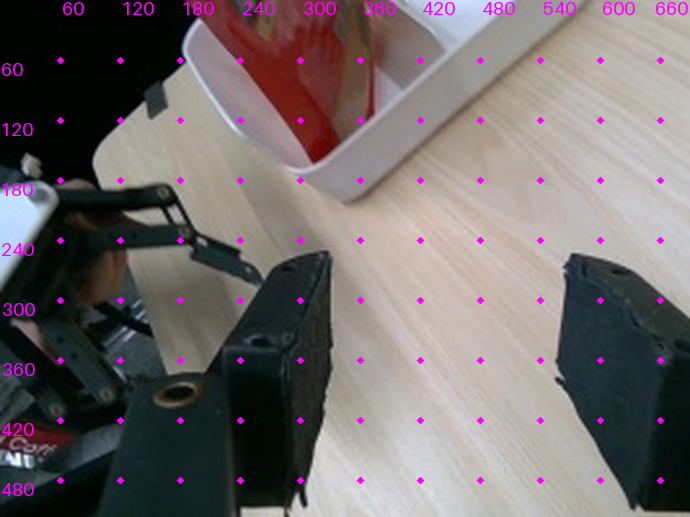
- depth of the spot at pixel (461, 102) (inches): 13
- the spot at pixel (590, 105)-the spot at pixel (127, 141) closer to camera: spot at pixel (590, 105)
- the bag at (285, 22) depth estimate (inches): 11
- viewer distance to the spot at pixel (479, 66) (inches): 13
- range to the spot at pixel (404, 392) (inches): 11
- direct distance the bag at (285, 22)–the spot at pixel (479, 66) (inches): 5
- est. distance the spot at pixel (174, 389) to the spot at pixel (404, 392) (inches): 9
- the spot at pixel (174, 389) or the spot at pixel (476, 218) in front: spot at pixel (174, 389)
